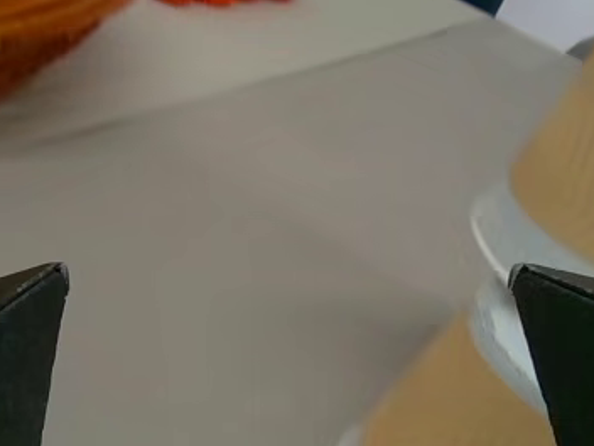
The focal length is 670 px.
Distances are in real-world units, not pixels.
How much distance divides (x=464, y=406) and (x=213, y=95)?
0.279m

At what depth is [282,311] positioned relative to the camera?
0.891ft

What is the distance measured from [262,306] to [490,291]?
0.115 m

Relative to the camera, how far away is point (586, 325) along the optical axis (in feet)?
0.282

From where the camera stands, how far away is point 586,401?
0.085 metres

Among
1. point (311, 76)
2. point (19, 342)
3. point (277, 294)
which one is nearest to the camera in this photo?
point (19, 342)

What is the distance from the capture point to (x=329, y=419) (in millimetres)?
234

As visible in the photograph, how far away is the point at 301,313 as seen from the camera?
0.274m

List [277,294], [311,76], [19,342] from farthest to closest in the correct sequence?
[311,76]
[277,294]
[19,342]

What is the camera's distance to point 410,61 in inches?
22.57

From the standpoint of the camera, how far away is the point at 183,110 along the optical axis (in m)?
0.377

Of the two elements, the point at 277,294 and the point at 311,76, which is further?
the point at 311,76

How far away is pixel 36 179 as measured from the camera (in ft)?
0.934

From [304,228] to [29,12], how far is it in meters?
0.158

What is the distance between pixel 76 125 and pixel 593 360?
0.961ft

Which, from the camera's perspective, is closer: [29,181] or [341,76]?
[29,181]

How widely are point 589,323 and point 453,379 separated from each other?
9.6 cm

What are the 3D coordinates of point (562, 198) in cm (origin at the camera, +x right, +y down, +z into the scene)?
(6.3, -0.6, 16.7)

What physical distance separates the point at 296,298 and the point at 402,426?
0.315ft

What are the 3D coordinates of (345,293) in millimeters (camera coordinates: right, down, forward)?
(20, 31, 294)

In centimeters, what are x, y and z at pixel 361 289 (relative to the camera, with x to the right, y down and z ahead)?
(2.8, 3.0, 30.1)

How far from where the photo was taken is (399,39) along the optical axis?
0.610 metres

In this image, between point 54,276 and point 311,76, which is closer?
point 54,276
